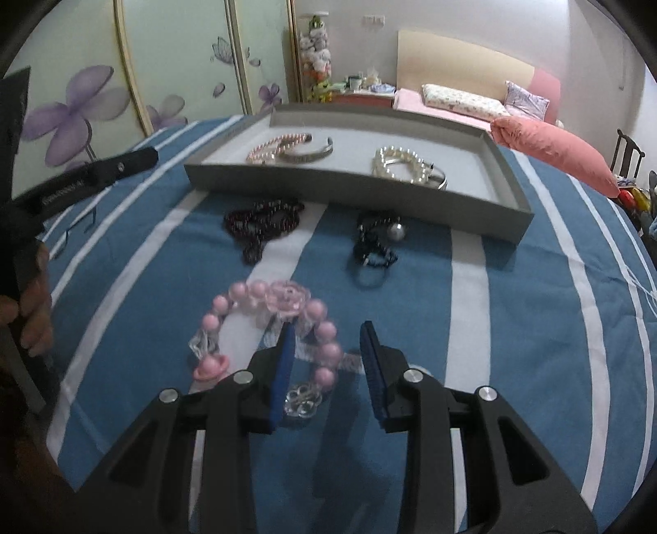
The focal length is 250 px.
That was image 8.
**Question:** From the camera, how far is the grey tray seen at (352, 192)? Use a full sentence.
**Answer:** From the lens, the grey tray seen at (352, 192) is about 19 cm away.

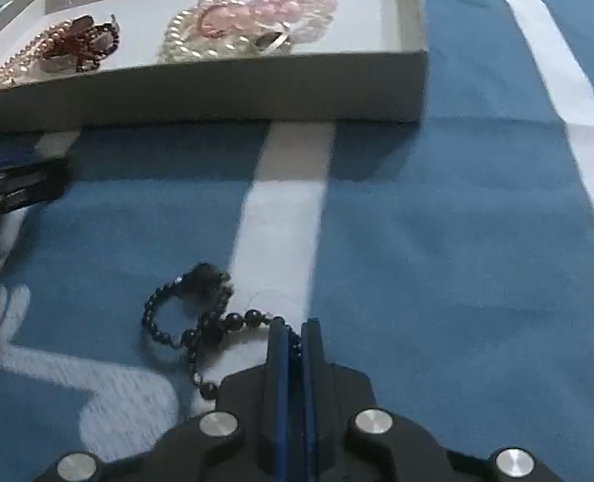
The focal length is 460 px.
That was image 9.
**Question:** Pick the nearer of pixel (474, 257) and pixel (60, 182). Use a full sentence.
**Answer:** Between pixel (474, 257) and pixel (60, 182), the one closer to the camera is pixel (474, 257).

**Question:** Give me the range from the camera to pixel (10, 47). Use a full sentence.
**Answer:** From the viewpoint of this photo, pixel (10, 47) is 31 cm away.

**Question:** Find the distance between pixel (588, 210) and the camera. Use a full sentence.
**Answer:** The z-distance from the camera to pixel (588, 210) is 14 cm.

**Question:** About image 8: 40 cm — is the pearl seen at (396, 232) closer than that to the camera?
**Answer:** Yes

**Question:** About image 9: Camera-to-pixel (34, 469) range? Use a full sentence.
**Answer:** The distance from the camera to pixel (34, 469) is 11 cm.

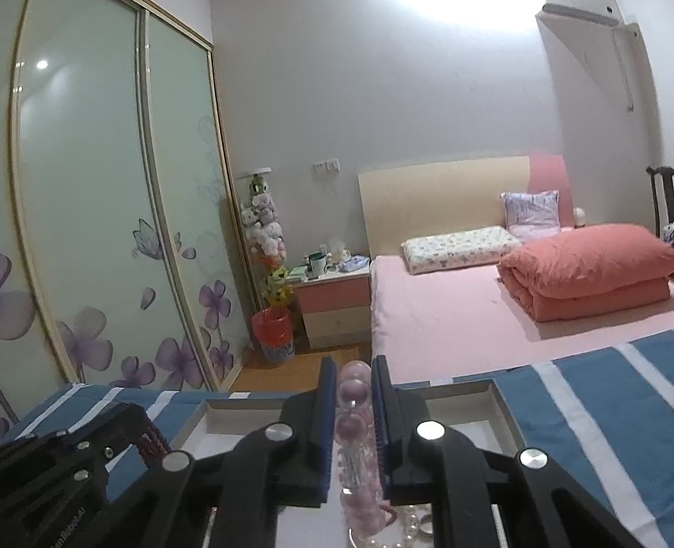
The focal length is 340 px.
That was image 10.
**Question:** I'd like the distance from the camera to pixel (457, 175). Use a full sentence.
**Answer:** The distance between the lens and pixel (457, 175) is 201 cm.

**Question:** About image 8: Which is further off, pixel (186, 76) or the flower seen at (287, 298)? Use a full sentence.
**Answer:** Comparing pixel (186, 76) with the flower seen at (287, 298), the object at greater depth is pixel (186, 76).

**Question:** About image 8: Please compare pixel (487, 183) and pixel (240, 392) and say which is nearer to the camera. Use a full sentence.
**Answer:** Comparing pixel (487, 183) and pixel (240, 392), the smaller distance from the camera belongs to pixel (240, 392).

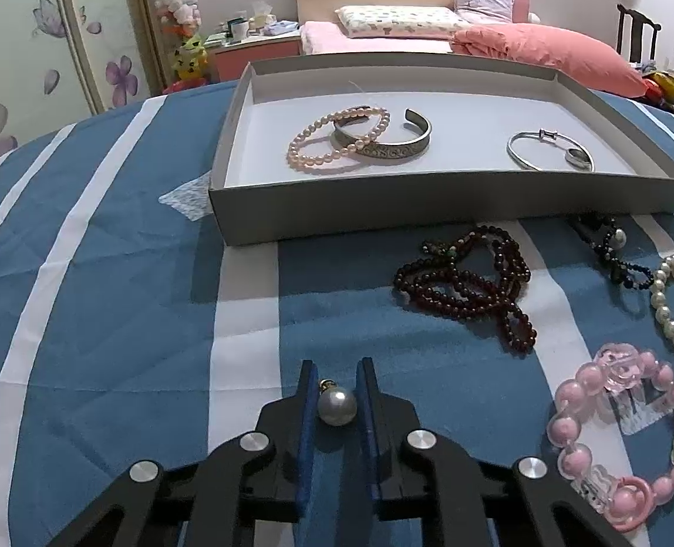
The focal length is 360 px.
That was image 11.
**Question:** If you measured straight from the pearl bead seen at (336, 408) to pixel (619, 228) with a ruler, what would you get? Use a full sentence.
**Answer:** The pearl bead seen at (336, 408) and pixel (619, 228) are 18 cm apart.

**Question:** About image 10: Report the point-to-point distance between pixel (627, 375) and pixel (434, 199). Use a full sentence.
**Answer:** The Euclidean distance from pixel (627, 375) to pixel (434, 199) measures 191 cm.

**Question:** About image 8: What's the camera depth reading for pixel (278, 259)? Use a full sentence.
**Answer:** The camera sees pixel (278, 259) at a depth of 17 cm.

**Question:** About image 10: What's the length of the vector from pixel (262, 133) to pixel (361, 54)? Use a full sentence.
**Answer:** Between pixel (262, 133) and pixel (361, 54), the distance is 87 cm.

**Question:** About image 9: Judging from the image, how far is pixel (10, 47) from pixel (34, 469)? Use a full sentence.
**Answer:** A straight line from pixel (10, 47) to pixel (34, 469) would be 35 cm long.

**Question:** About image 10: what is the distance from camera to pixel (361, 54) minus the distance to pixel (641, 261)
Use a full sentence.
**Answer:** The difference in camera distance, pixel (361, 54) minus pixel (641, 261), is 110 cm.

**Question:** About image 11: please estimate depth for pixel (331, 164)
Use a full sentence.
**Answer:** Looking through the camera, pixel (331, 164) is about 22 cm away.

